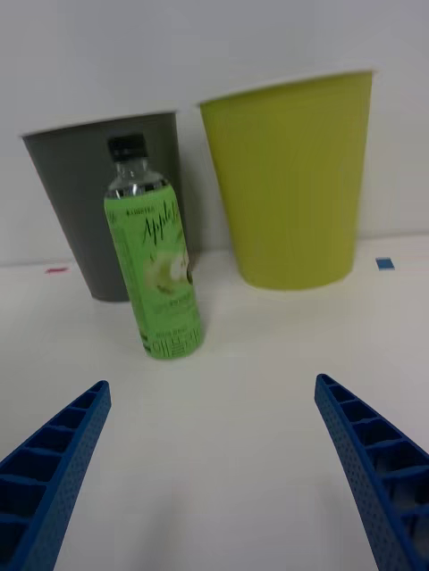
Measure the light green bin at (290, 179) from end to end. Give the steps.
Actual span: about 23.1 cm
Edges: (284, 84), (328, 283)
Span in pixels = sqrt((328 - 284)^2 + (283 - 84)^2) = 204 px
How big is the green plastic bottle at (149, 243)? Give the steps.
Actual span: about 20.3 cm
Edges: (123, 136), (178, 356)
Span in pixels = sqrt((178 - 123)^2 + (356 - 136)^2) = 227 px
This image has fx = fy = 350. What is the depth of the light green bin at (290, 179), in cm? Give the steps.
Depth = focal length * actual span / span in pixels = 350 * 23.1 / 204 = 39.6 cm
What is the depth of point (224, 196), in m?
0.443
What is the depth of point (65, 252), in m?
0.701
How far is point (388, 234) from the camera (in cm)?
56.4
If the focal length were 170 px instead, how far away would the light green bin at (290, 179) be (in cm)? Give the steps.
Depth = focal length * actual span / span in pixels = 170 * 23.1 / 204 = 19.3 cm
